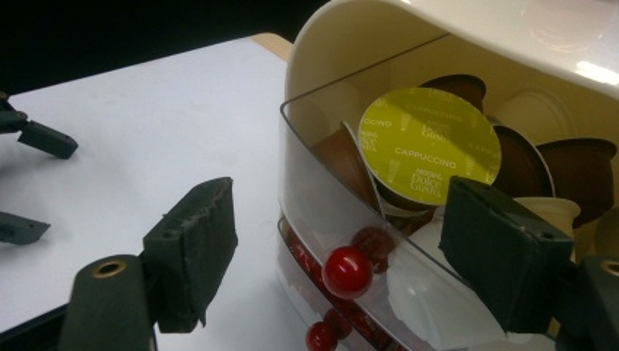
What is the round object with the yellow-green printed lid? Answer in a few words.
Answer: a cappuccino coffee pod
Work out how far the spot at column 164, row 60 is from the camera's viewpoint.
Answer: That's 448 mm.
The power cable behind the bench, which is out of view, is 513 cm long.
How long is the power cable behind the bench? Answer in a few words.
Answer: 513 cm
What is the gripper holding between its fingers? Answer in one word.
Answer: Nothing
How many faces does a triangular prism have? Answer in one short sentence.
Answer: A triangular prism has five faces.
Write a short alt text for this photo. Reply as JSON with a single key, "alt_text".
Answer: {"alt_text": "Dark gripper fingers in front of a cream container with clear-fronted drawers, the upper one filled with coffee pods, on a white table."}
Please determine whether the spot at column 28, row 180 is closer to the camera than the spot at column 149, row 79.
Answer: yes
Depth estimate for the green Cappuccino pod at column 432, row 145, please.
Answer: The green Cappuccino pod at column 432, row 145 sits about 132 mm away.
